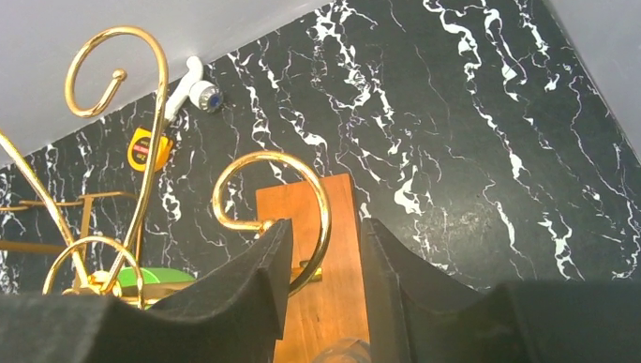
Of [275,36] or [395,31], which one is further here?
[275,36]

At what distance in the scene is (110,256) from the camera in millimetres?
580

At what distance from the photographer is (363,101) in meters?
0.510

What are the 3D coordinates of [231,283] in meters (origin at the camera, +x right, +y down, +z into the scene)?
(-0.019, 0.021, 0.086)

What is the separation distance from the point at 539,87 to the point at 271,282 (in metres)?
0.459

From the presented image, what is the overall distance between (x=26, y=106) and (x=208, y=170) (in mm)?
265

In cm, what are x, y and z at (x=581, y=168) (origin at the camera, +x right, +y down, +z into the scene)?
(27.9, -1.4, 42.4)

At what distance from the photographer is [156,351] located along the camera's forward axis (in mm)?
41

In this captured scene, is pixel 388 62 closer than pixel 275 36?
Yes

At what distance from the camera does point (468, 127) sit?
467 mm

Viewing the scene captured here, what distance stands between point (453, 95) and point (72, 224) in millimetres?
566

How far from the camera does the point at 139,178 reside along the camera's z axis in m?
0.588

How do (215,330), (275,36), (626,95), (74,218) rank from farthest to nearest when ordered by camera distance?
(74,218) > (275,36) > (626,95) > (215,330)

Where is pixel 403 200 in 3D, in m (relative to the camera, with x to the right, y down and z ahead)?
(0.097, 0.022, 0.474)

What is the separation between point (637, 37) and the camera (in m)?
0.332

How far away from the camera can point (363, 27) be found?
528mm

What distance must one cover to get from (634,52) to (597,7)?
6.3 centimetres

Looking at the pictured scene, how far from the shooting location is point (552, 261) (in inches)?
16.43

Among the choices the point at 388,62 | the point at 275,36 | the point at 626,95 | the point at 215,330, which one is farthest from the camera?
the point at 275,36

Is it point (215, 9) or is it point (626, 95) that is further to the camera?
point (215, 9)

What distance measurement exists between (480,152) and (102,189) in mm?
526

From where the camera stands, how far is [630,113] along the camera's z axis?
39.1cm

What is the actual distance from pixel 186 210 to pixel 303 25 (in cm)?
29.8
